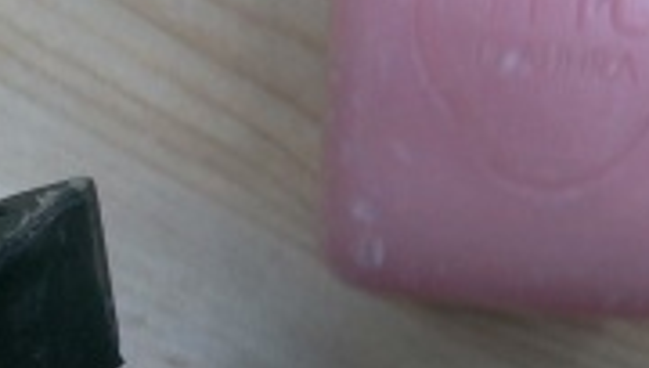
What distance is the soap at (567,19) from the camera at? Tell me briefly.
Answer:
Roughly 7.9 cm.
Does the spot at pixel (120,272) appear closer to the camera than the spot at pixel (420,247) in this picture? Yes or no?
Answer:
no
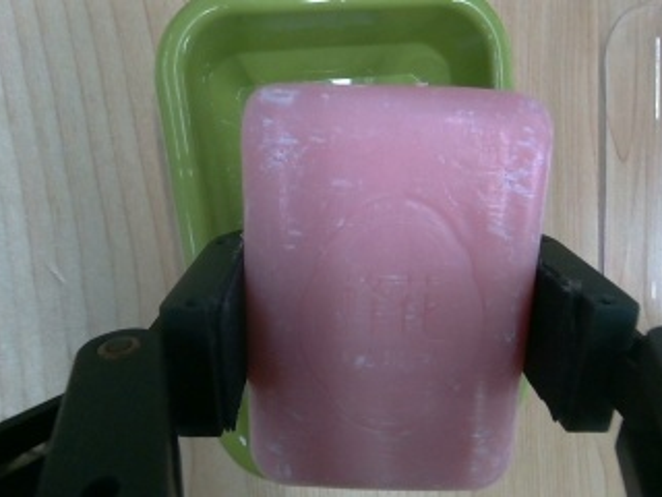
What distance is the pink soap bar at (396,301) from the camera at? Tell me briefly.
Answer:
Roughly 7.1 cm.
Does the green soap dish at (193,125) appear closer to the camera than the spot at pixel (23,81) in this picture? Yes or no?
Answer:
yes
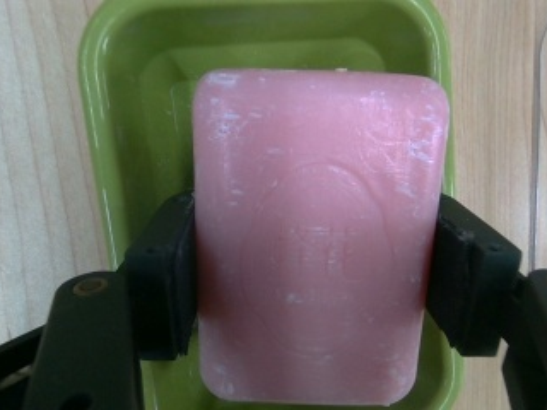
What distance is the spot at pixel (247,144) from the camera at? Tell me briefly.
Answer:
Roughly 6.8 cm.
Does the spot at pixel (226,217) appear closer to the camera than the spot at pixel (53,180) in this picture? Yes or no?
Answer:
yes
